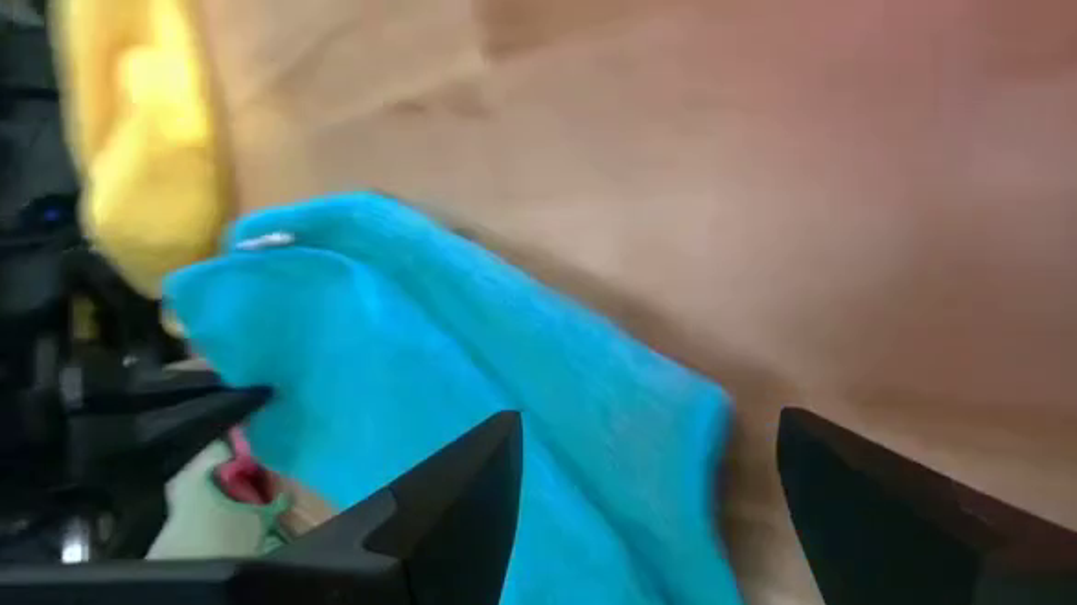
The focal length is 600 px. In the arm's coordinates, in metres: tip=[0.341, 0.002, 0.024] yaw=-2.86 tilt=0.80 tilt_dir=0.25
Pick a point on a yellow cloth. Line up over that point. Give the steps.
Yellow cloth: at (133, 74)
Spot straight below the gripper: (753, 384)
Error right in the picture ≈ -0.350 m
Error up in the picture ≈ 0.079 m
Picture right, in the arm's axes = (cos(yaw), sin(yaw)) = (cos(-2.86), sin(-2.86)) = (-0.961, -0.278)
Picture up, in the arm's axes = (-sin(yaw), cos(yaw)) = (0.278, -0.961)
Move = error right · picture right + error up · picture up = -0.350 · (-0.961, -0.278) + 0.079 · (0.278, -0.961) = (0.358, 0.021) m
Goal = tip + move = (0.341, 0.002) + (0.358, 0.021) = (0.699, 0.023) m
Length of the move = √(0.358² + 0.021²) = 0.359 m
Lined up before moving (within 0.02 m)? 0.359 ≥ 0.02, so no
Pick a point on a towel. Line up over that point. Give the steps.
Towel: at (354, 309)
Spot straight below the gripper: (753, 384)
Error right in the picture ≈ -0.162 m
Error up in the picture ≈ -0.014 m (measured parallel to the ground, though from here the point appears above the landing spot)
Picture right, in the arm's axes = (cos(yaw), sin(yaw)) = (cos(-2.86), sin(-2.86)) = (-0.961, -0.278)
Picture up, in the arm's axes = (-sin(yaw), cos(yaw)) = (0.278, -0.961)
Move = error right · picture right + error up · picture up = -0.162 · (-0.961, -0.278) + (-0.014) · (0.278, -0.961) = (0.152, 0.058) m
Goal = tip + move = (0.341, 0.002) + (0.152, 0.058) = (0.493, 0.060) m
Length of the move = √(0.152² + 0.058²) = 0.163 m
Lined up before moving (within 0.02 m)? 0.163 ≥ 0.02, so no
